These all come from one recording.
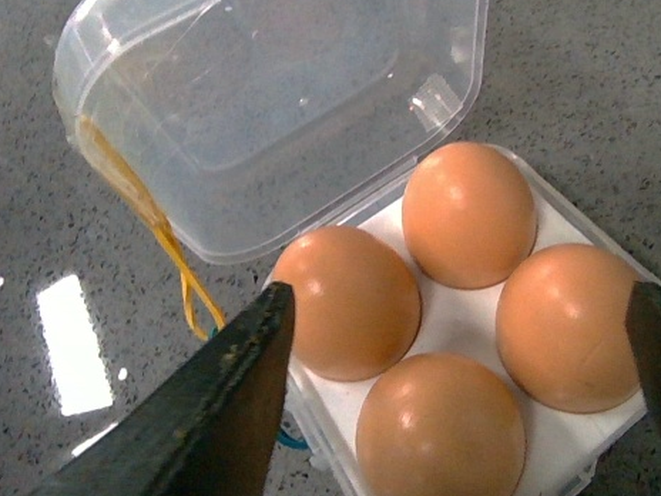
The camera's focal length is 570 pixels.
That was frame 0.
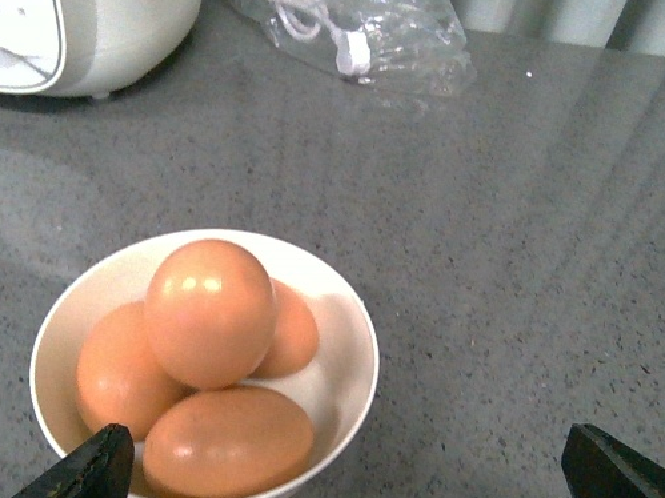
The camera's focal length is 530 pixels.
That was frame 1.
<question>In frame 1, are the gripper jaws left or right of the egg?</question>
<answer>right</answer>
